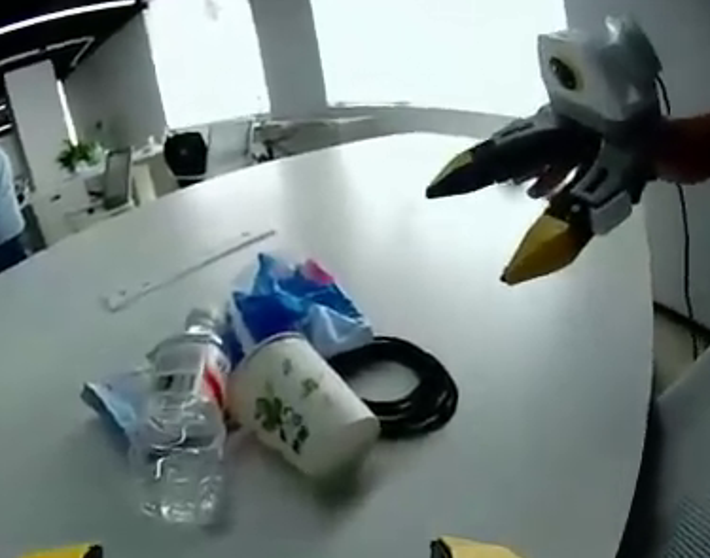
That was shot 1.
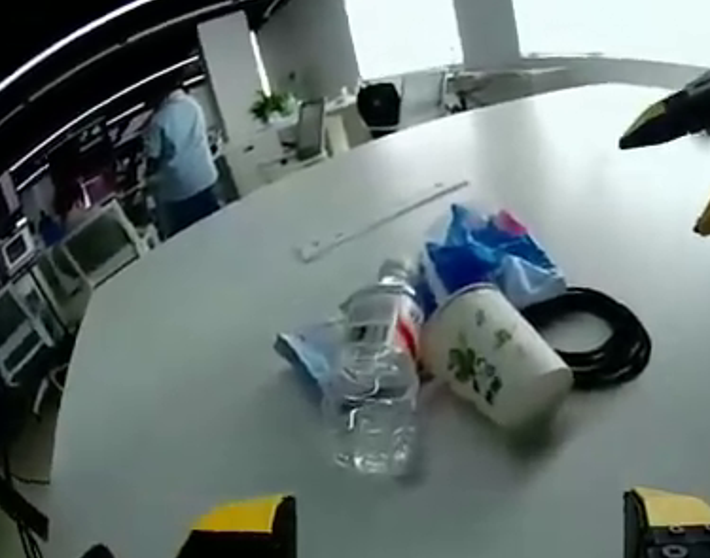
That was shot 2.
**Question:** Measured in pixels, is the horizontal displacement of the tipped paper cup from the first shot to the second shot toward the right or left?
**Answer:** right

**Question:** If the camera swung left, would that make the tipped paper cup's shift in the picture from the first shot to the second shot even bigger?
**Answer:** yes

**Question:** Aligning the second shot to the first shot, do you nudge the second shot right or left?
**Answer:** left

